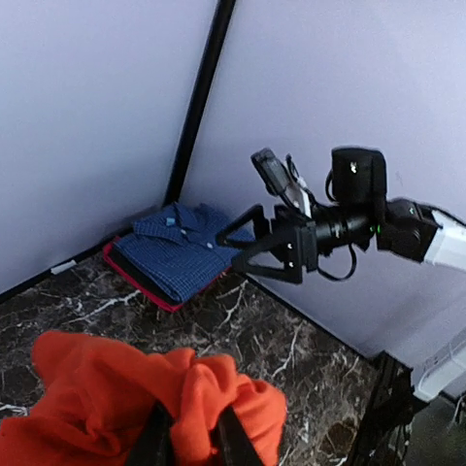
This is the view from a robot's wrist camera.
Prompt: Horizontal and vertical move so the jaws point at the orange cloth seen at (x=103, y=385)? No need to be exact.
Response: left 1 inch / up 0 inches

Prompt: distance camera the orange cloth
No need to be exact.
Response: 4 inches

